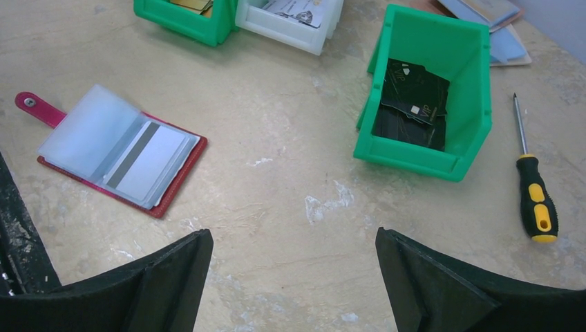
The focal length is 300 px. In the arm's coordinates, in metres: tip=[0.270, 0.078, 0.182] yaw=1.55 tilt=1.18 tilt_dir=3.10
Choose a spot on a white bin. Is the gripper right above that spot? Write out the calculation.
White bin: at (259, 21)
Where the gripper would land: (287, 255)
Gap right in the image ≈ -0.041 m
Gap up in the image ≈ 0.283 m
Image right, in the arm's axes = (cos(yaw), sin(yaw)) = (cos(1.55), sin(1.55)) = (0.021, 1.000)
Image up, in the arm's axes = (-sin(yaw), cos(yaw)) = (-1.000, 0.021)
Move = gap right · image right + gap up · image up = -0.041 · (0.021, 1.000) + 0.283 · (-1.000, 0.021) = (-0.284, -0.035) m
Target = tip + move = (0.270, 0.078) + (-0.284, -0.035) = (-0.014, 0.043) m
Length of the move = √((-0.284)² + (-0.035)²) = 0.286 m
Lined up (within 0.02 m)? 0.286 ≥ 0.02, so no
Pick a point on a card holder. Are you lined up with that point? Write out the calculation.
Card holder: at (29, 103)
Where the gripper would land: (287, 255)
Gap right in the image ≈ -0.289 m
Gap up in the image ≈ 0.157 m
Image right, in the arm's axes = (cos(yaw), sin(yaw)) = (cos(1.55), sin(1.55)) = (0.021, 1.000)
Image up, in the arm's axes = (-sin(yaw), cos(yaw)) = (-1.000, 0.021)
Move = gap right · image right + gap up · image up = -0.289 · (0.021, 1.000) + 0.157 · (-1.000, 0.021) = (-0.163, -0.286) m
Target = tip + move = (0.270, 0.078) + (-0.163, -0.286) = (0.107, -0.208) m
Length of the move = √((-0.163)² + (-0.286)²) = 0.329 m
Lined up (within 0.02 m)? 0.329 ≥ 0.02, so no
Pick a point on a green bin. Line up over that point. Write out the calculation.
Green bin: at (442, 43)
Where the gripper would land: (287, 255)
Gap right in the image ≈ 0.185 m
Gap up in the image ≈ 0.246 m
Image right, in the arm's axes = (cos(yaw), sin(yaw)) = (cos(1.55), sin(1.55)) = (0.021, 1.000)
Image up, in the arm's axes = (-sin(yaw), cos(yaw)) = (-1.000, 0.021)
Move = gap right · image right + gap up · image up = 0.185 · (0.021, 1.000) + 0.246 · (-1.000, 0.021) = (-0.242, 0.190) m
Target = tip + move = (0.270, 0.078) + (-0.242, 0.190) = (0.028, 0.268) m
Length of the move = √((-0.242)² + 0.190²) = 0.308 m
Lined up before moving (within 0.02 m)? 0.308 ≥ 0.02, so no
